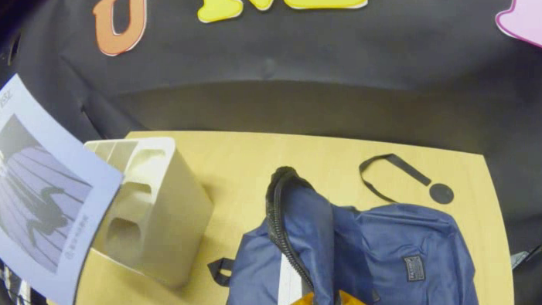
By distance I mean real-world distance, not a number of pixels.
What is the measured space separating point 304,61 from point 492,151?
50.4 centimetres

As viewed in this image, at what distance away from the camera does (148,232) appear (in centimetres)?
33.5

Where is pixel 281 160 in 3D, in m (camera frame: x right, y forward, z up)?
(0.024, 0.614, -0.022)

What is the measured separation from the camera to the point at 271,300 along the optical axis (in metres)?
0.338

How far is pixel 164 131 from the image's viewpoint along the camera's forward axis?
84.5cm

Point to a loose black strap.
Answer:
[410, 171]

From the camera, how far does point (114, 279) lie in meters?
0.456

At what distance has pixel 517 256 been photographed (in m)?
0.606

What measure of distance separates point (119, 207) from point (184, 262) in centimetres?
17.0

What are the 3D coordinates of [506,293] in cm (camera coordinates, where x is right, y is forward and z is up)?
(42.2, 23.9, -26.9)

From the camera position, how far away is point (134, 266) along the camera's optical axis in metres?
0.299

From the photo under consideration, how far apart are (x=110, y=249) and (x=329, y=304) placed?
395 millimetres

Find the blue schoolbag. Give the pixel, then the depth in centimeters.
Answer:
(376, 268), 31.4 centimeters

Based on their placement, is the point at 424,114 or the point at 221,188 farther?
the point at 221,188

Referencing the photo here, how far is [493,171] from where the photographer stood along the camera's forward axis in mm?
470

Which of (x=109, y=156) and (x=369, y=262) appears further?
(x=109, y=156)

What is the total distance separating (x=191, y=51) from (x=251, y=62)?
17.9cm

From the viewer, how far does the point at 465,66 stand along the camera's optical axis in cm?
35.2
